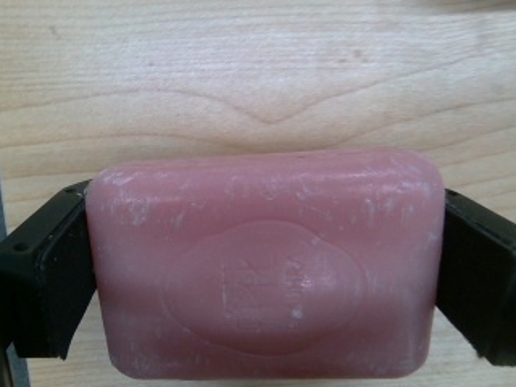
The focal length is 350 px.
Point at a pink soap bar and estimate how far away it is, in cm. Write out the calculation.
Location: (266, 252)
Endpoints: (96, 266), (438, 262)
Size in the image = √((438 - 96)² + (266 - 262)²) = 342 px
Physical size ≈ 7.6 cm
Depth = focal length × physical size / size in the image = 350 × 7.6 / 342 = 7.8 cm
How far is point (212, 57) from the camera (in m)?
0.108
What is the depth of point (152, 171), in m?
0.077
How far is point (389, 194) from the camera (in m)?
0.070
